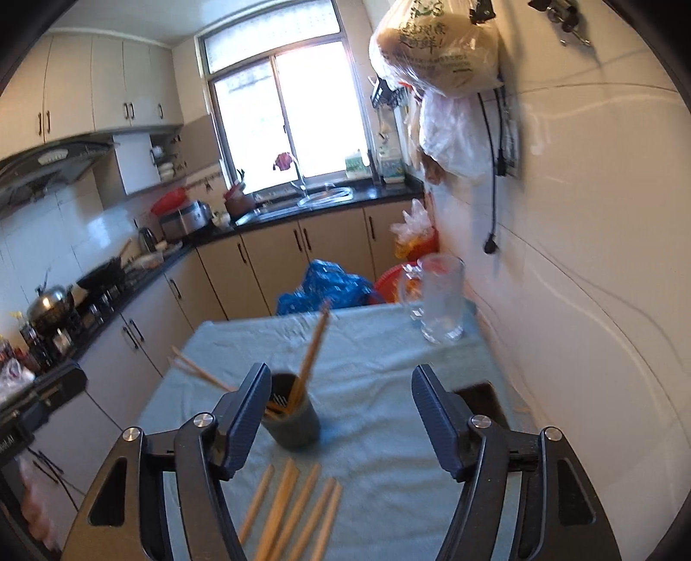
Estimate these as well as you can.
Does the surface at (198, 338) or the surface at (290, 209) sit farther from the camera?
the surface at (290, 209)
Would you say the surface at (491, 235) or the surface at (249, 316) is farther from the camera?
the surface at (249, 316)
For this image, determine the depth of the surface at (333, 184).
approx. 5.9 ft
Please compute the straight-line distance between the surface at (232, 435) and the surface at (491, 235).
approx. 2.1 ft
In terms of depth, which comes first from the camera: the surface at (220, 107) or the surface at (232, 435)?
the surface at (232, 435)
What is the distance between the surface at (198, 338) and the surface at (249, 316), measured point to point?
approx. 3.9 ft
